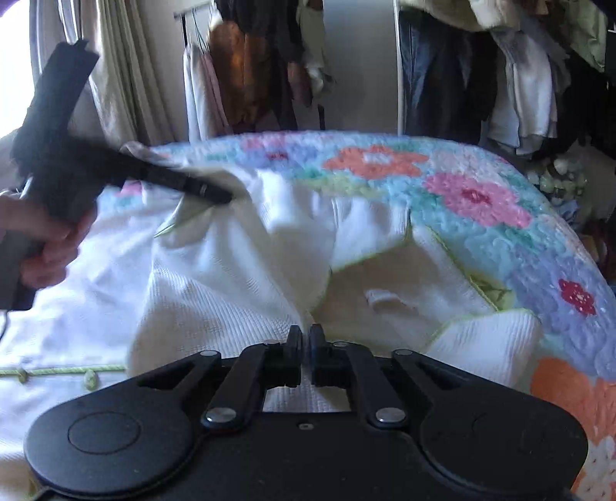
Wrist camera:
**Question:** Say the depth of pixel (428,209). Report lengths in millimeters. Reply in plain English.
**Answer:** Its depth is about 305 millimetres.

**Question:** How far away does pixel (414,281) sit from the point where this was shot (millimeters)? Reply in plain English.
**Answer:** The depth is 197 millimetres.

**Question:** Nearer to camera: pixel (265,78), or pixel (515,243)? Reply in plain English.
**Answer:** Pixel (515,243) sits closer.

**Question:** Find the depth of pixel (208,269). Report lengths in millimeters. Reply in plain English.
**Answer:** I'd say 159 millimetres.

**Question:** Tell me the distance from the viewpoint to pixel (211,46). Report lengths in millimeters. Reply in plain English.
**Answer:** It's roughly 760 millimetres from the lens.

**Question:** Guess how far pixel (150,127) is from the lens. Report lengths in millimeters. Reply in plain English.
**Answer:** 1165 millimetres from the camera.

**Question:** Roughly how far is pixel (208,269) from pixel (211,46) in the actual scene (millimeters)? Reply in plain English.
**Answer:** Best guess: 1030 millimetres.

